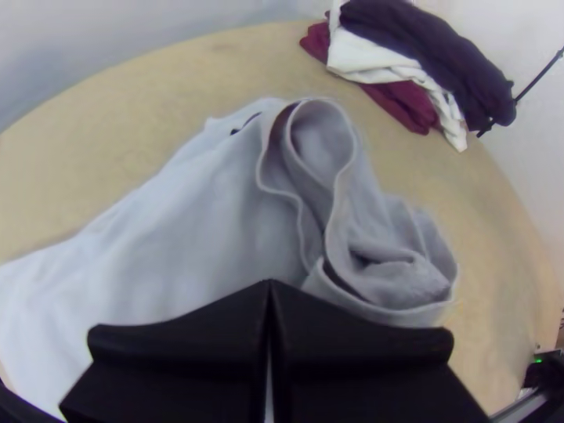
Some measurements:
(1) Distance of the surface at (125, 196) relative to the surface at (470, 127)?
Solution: The surface at (470, 127) and the surface at (125, 196) sit about 0.426 m from each other.
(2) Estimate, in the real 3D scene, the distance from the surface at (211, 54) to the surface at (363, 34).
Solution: The 3D distance between the surface at (211, 54) and the surface at (363, 34) comes to 0.193 m.
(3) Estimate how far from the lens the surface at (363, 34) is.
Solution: Along the camera's viewing axis, the surface at (363, 34) is 0.281 m out.
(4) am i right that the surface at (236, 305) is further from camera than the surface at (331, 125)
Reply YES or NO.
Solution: NO
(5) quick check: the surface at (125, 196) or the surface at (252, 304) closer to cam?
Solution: In the depth comparison of the surface at (125, 196) and the surface at (252, 304), the closer one is the surface at (252, 304).
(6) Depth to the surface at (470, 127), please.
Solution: Looking through the camera, the surface at (470, 127) is about 0.307 m away.
